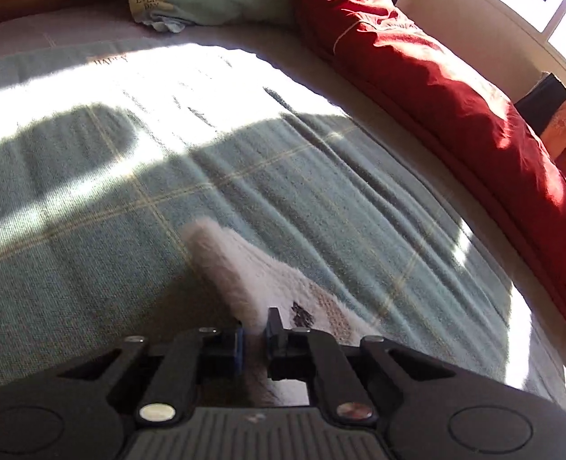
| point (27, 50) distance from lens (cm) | 28 |
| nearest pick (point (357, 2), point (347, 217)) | point (347, 217) |
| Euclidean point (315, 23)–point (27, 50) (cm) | 53 |
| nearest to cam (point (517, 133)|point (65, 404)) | point (65, 404) |
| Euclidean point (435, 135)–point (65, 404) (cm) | 61 |
